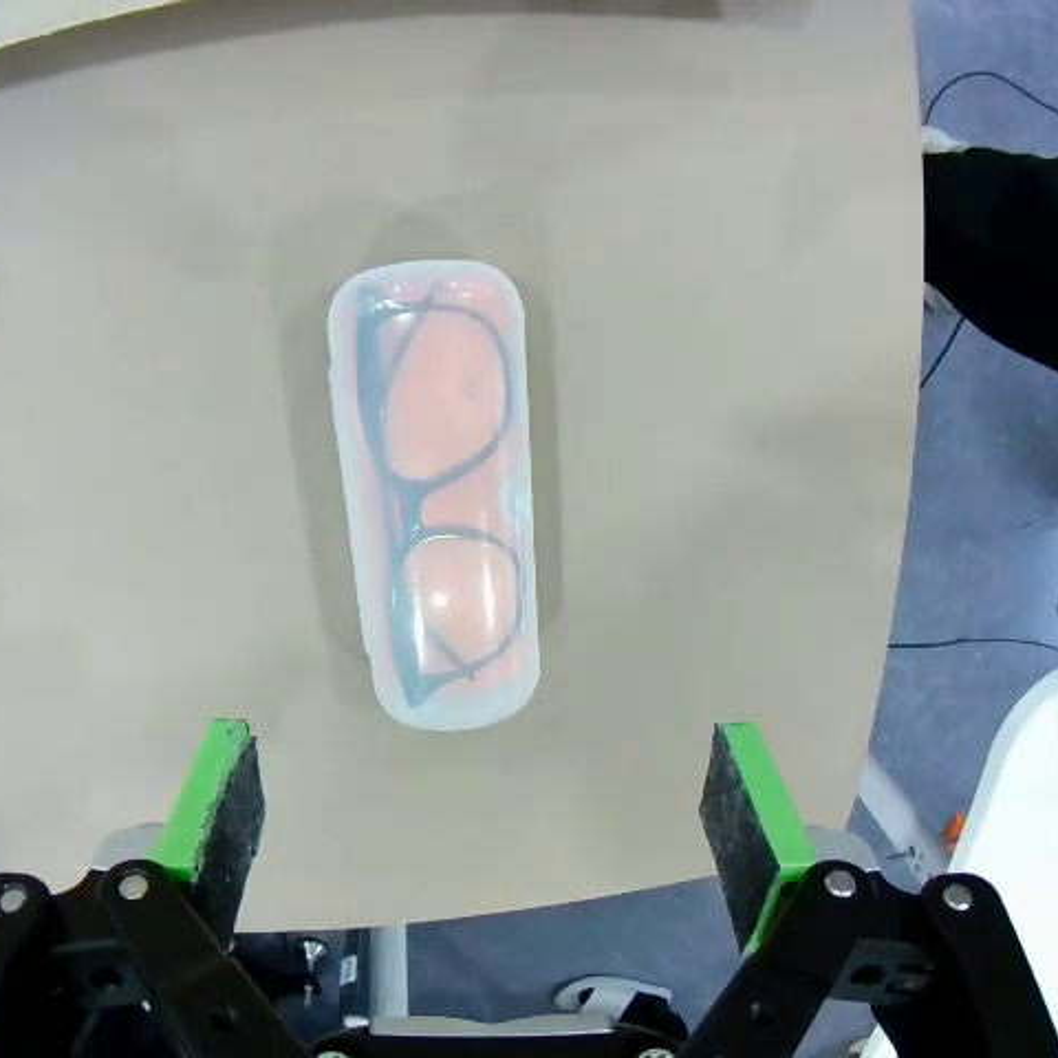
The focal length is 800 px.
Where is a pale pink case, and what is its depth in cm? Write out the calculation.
Position in the image: (444, 492)
Edge pixels: (345, 499), (532, 492)
Apparent span = √((532 − 345)² + (499 − 492)²) = 187 px
Actual span ≈ 6.5 cm
Depth = focal length × actual span ÷ apparent span = 800 × 6.5 ÷ 187 = 27.8 cm
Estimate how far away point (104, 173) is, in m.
0.223
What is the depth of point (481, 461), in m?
0.273
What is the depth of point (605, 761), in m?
0.333
